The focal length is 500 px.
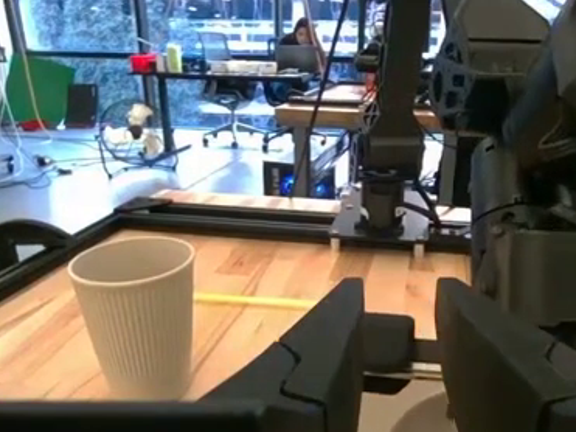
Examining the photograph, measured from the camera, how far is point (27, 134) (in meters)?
4.789

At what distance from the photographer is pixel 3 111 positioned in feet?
15.176

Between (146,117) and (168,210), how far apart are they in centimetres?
352.2

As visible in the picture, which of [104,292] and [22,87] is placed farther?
[22,87]

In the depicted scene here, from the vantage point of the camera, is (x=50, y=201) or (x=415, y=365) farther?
(x=50, y=201)

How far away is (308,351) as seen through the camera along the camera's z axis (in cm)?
7.1

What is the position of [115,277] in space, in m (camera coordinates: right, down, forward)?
(-0.125, 0.045, 0.390)

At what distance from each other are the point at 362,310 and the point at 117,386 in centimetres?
33.8

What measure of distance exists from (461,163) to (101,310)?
160.6 centimetres

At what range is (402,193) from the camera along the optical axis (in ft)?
2.096

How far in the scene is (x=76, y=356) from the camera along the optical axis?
45.3 centimetres

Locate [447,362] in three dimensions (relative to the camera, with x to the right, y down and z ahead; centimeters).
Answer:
(3.0, 2.8, 9.2)

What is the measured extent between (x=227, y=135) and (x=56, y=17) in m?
1.866

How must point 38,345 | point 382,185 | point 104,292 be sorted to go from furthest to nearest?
1. point 382,185
2. point 38,345
3. point 104,292

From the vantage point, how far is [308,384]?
0.062 metres

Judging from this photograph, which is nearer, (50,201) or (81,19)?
(50,201)

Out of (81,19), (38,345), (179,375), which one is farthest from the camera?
(81,19)

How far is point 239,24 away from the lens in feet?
14.089

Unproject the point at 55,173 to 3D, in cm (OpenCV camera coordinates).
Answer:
(-175.8, -32.7, 410.9)

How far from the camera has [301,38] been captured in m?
3.736

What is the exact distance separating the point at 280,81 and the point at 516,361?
3.776 meters

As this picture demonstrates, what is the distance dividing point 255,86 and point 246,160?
634 millimetres

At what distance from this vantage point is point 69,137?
4742 mm
